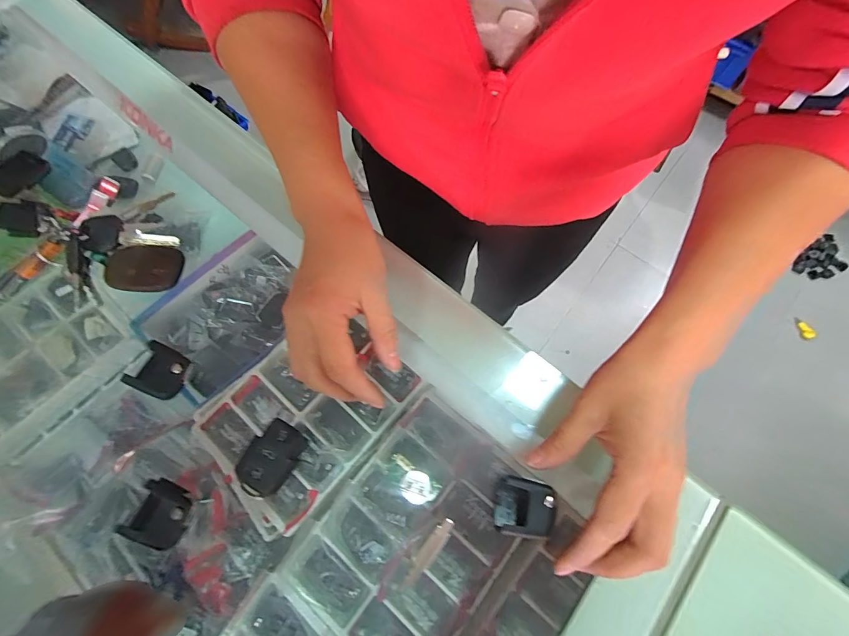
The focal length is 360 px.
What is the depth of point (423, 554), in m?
0.223
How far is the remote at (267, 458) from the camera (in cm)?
23.2
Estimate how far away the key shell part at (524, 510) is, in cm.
23.0
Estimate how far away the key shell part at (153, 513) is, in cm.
22.1
